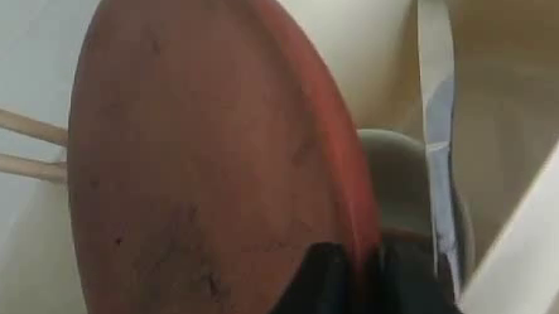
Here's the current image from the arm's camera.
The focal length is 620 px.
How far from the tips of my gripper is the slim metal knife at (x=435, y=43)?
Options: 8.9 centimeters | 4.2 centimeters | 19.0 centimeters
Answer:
19.0 centimeters
